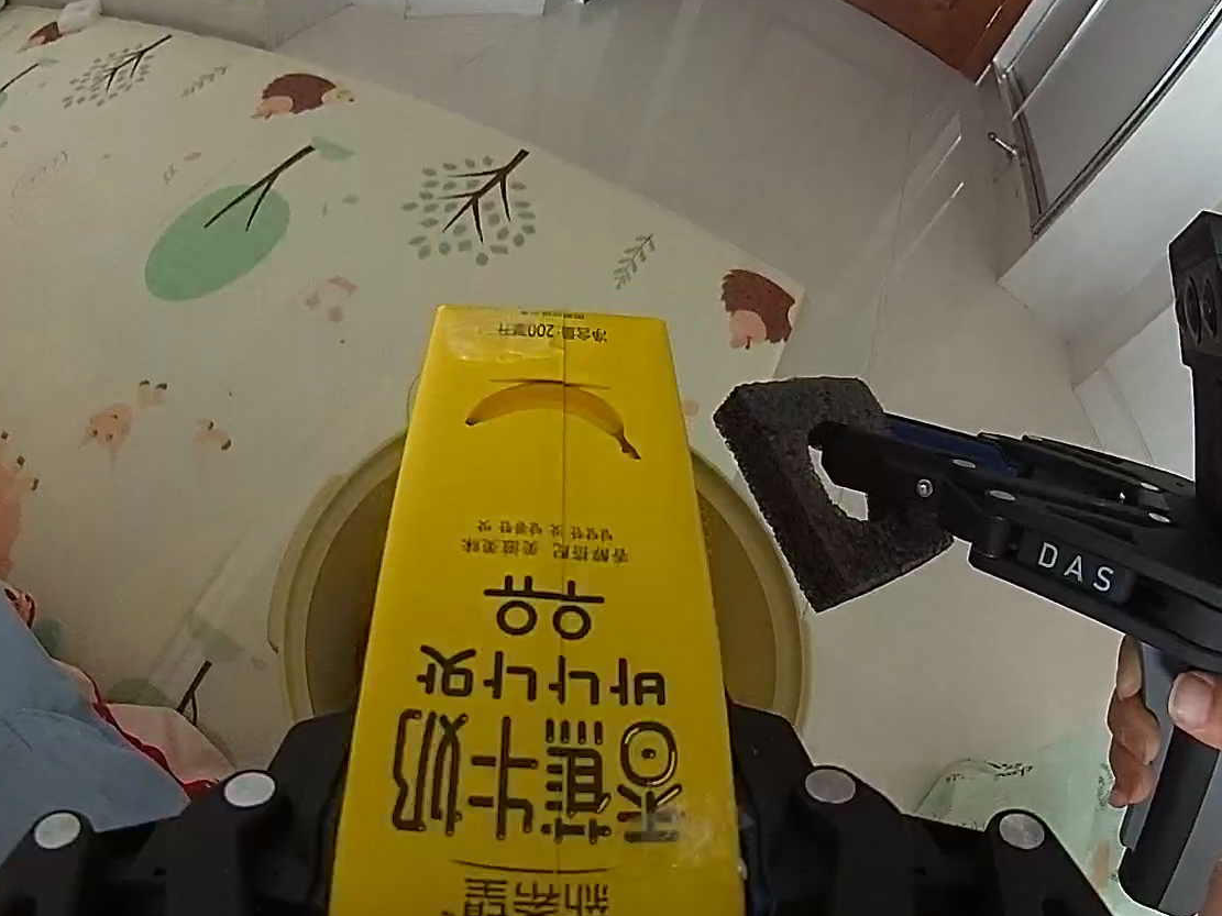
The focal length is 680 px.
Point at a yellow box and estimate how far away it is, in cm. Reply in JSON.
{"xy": [538, 817], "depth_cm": 7.2}
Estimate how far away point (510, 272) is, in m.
0.782
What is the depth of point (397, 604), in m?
0.090
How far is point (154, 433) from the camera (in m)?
0.614
